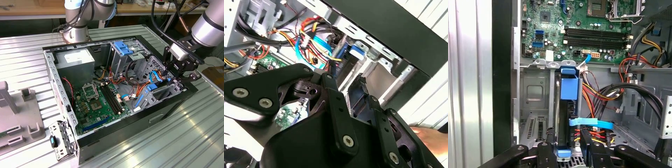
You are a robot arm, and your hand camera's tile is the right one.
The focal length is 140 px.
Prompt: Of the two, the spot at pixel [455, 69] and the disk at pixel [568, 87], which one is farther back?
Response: the spot at pixel [455, 69]

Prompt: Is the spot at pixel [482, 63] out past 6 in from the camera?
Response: yep

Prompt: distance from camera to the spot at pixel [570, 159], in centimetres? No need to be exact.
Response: 18 cm

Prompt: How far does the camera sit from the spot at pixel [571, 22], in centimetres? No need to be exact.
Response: 30 cm

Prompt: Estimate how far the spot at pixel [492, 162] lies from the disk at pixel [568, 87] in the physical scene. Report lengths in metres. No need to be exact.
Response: 0.11 m

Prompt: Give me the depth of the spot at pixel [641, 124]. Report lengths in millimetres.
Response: 276 mm

